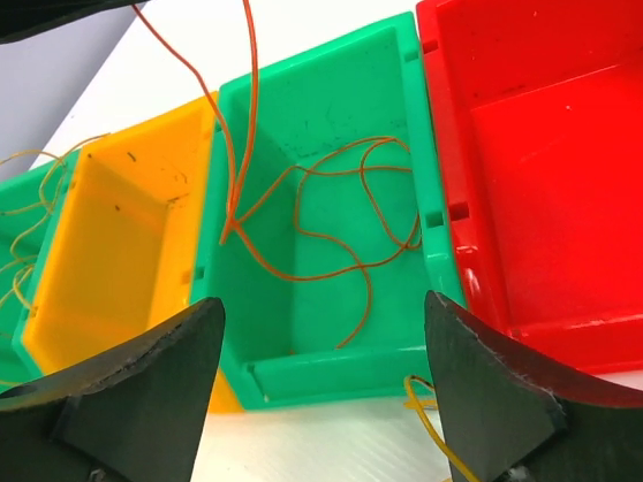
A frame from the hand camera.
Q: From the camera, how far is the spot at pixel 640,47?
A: ~8.7 in.
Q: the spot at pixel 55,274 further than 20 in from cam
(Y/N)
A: N.
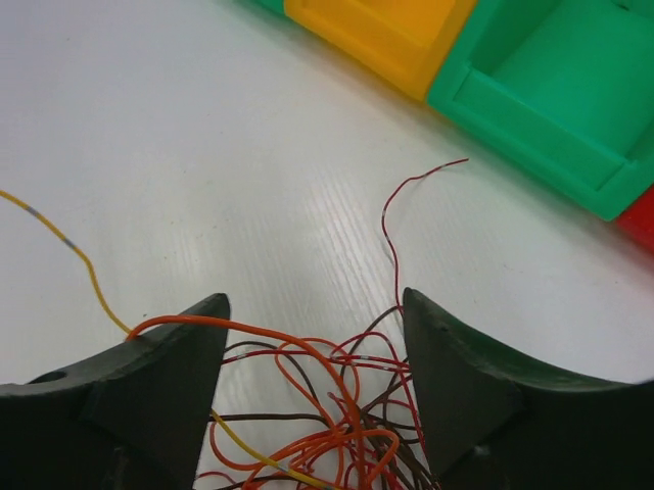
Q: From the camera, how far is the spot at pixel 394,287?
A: ~9.0 in.
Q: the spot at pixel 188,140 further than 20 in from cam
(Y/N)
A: N.
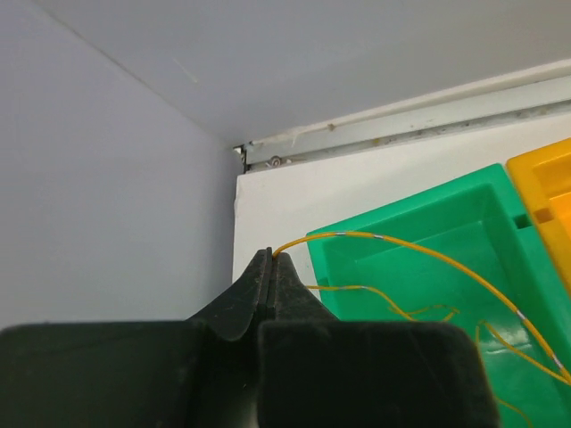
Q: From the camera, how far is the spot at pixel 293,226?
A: ~12.5 in.
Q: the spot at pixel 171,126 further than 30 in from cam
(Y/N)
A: N.
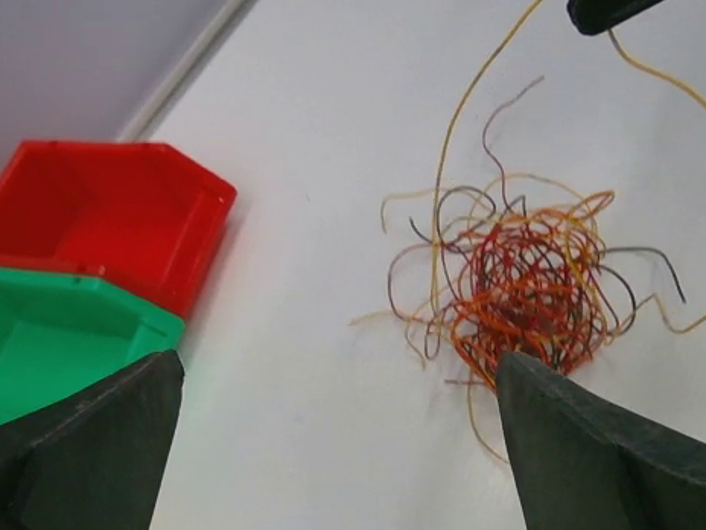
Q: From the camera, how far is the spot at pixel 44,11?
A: ~20.1 in.
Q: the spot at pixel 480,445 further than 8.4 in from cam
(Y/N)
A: Y.
